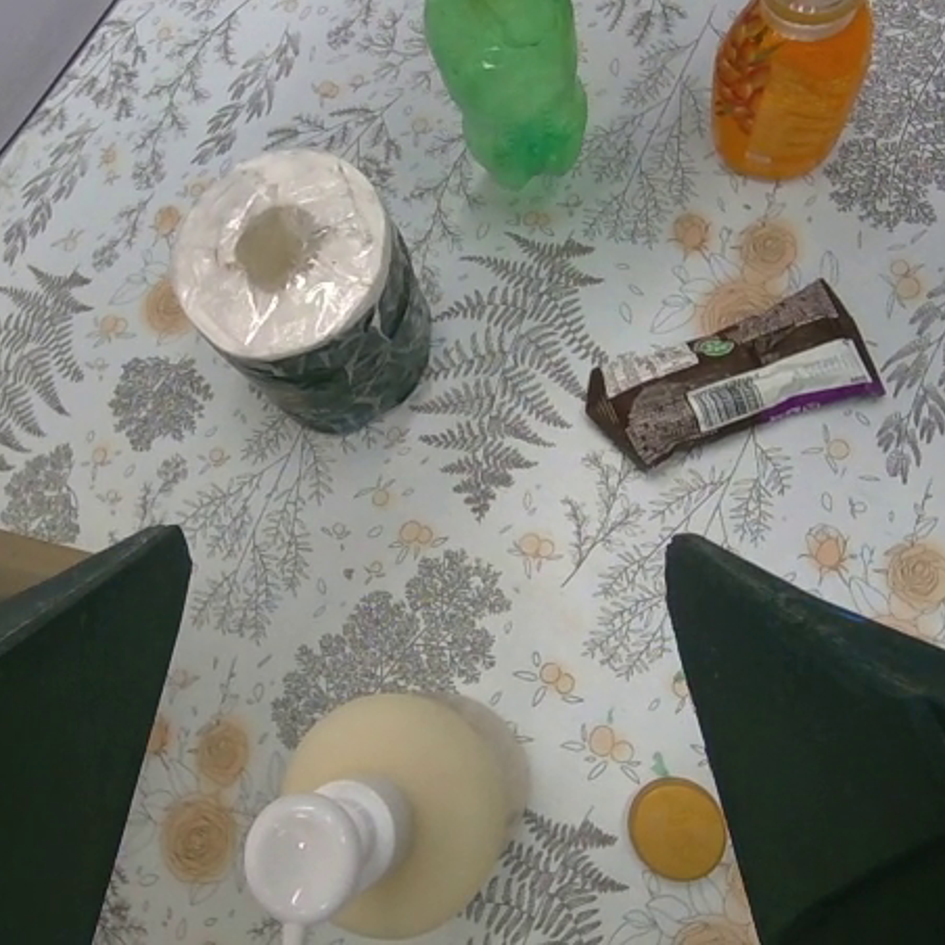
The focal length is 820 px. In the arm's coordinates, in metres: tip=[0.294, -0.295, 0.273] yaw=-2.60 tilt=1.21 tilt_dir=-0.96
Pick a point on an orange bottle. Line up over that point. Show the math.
Orange bottle: at (793, 57)
Spot straight below the gripper: (531, 660)
Error right in the image ≈ 0.128 m
Error up in the image ≈ 0.243 m
Image right, in the arm's axes = (cos(yaw), sin(yaw)) = (cos(-2.60), sin(-2.60)) = (-0.857, -0.516)
Image up, in the arm's axes = (-sin(yaw), cos(yaw)) = (0.516, -0.857)
Move = error right * image right + error up * image up = 0.128 * (-0.857, -0.516) + 0.243 * (0.516, -0.857) = (0.016, -0.274) m
New position = tip + move = (0.294, -0.295) + (0.016, -0.274) = (0.310, -0.569) m
Length of the move = sqrt(0.016^2 + (-0.274)^2) = 0.274 m
Lined up before moving (within 0.02 m)? 0.274 >= 0.02, so no
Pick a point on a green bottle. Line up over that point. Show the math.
Green bottle: at (500, 34)
Spot straight below the gripper: (531, 660)
Error right in the image ≈ 0.007 m (as if seen from straight overhead; perspective puts the point's pixel left of the landing spot)
Error up in the image ≈ 0.231 m
Image right, in the arm's axes = (cos(yaw), sin(yaw)) = (cos(-2.60), sin(-2.60)) = (-0.857, -0.516)
Image up, in the arm's axes = (-sin(yaw), cos(yaw)) = (0.516, -0.857)
Move = error right * image right + error up * image up = 0.007 * (-0.857, -0.516) + 0.231 * (0.516, -0.857) = (0.113, -0.202) m
New position = tip + move = (0.294, -0.295) + (0.113, -0.202) = (0.407, -0.497) m
Length of the move = sqrt(0.113^2 + (-0.202)^2) = 0.231 m
Lined up before moving (within 0.02 m)? 0.231 >= 0.02, so no
